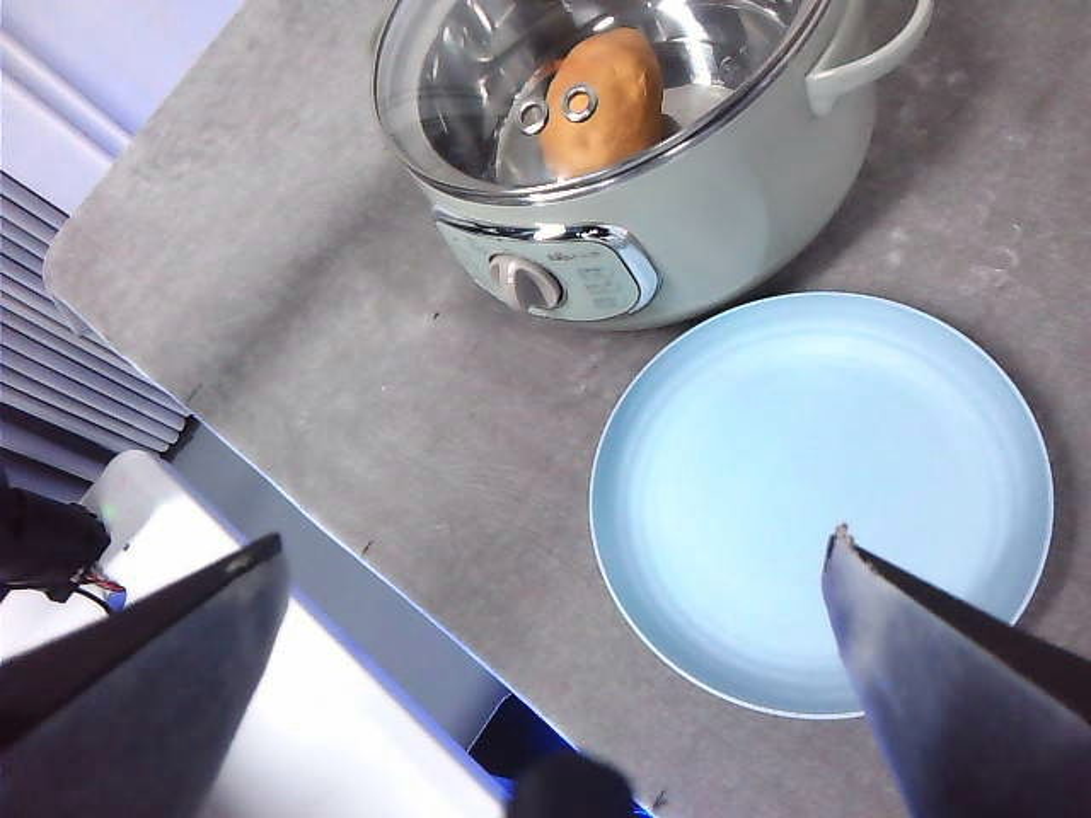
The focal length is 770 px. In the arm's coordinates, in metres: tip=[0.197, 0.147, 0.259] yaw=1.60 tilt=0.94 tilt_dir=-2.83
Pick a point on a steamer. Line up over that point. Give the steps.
Steamer: pixel (650, 207)
Spot straight below the gripper: (755, 731)
Gap right in the image: about -0.006 m
Gap up in the image: about 0.200 m
Image right, in the arm's axes = (cos(yaw), sin(yaw)) = (cos(1.60), sin(1.60)) = (-0.029, 1.000)
Image up, in the arm's axes = (-sin(yaw), cos(yaw)) = (-1.000, -0.029)
Move = gap right * image right + gap up * image up = -0.006 * (-0.029, 1.000) + 0.200 * (-1.000, -0.029) = (-0.200, -0.012) m
New position = tip + move = (0.197, 0.147) + (-0.200, -0.012) = (-0.003, 0.135) m
Distance to move = sqrt((-0.200)^2 + (-0.012)^2) = 0.200 m
Already lined up (within 0.02 m)? 0.200 >= 0.02, so no
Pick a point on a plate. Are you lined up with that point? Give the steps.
Plate: pixel (819, 495)
Spot straight below the gripper: (755, 731)
Gap right in the image: about 0.043 m
Gap up in the image: about 0.102 m
Image right, in the arm's axes = (cos(yaw), sin(yaw)) = (cos(1.60), sin(1.60)) = (-0.029, 1.000)
Image up, in the arm's axes = (-sin(yaw), cos(yaw)) = (-1.000, -0.029)
Move = gap right * image right + gap up * image up = 0.043 * (-0.029, 1.000) + 0.102 * (-1.000, -0.029) = (-0.103, 0.040) m
New position = tip + move = (0.197, 0.147) + (-0.103, 0.040) = (0.094, 0.187) m
Distance to move = sqrt((-0.103)^2 + 0.040^2) = 0.110 m
Lined up (within 0.02 m)? 0.110 >= 0.02, so no
